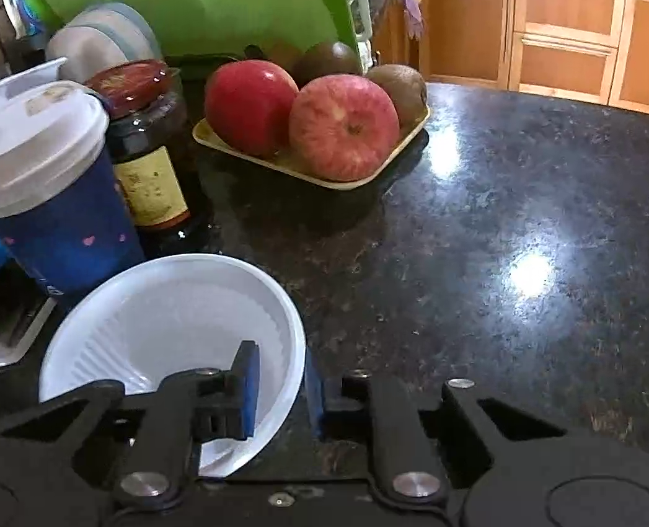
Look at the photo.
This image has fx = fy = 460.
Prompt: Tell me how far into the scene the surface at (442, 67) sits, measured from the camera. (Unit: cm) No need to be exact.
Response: Looks like 226 centimetres.

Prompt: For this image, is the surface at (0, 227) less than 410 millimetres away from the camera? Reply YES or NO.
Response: YES

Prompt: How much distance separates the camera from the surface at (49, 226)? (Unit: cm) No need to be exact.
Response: I'd say 19 centimetres.

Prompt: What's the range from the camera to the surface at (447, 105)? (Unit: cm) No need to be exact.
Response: The surface at (447, 105) sits about 42 centimetres away.

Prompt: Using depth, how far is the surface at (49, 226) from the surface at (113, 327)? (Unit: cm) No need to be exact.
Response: Roughly 6 centimetres in a straight line.

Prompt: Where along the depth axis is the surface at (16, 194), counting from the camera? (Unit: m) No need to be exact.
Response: 0.17 metres.

